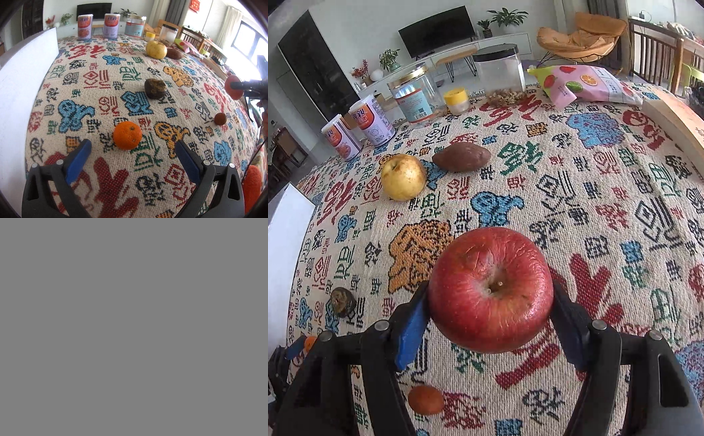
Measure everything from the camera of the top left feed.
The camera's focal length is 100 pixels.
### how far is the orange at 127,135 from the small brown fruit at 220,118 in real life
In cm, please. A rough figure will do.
Approx. 19 centimetres

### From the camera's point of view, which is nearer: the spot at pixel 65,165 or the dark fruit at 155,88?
The spot at pixel 65,165

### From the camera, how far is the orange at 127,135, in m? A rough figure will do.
Approx. 0.10 metres

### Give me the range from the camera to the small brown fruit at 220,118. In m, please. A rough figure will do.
Approx. 0.16 metres

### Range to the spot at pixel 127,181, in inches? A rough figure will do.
Approx. 4 inches

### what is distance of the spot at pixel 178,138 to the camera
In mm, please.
Approx. 139 millimetres

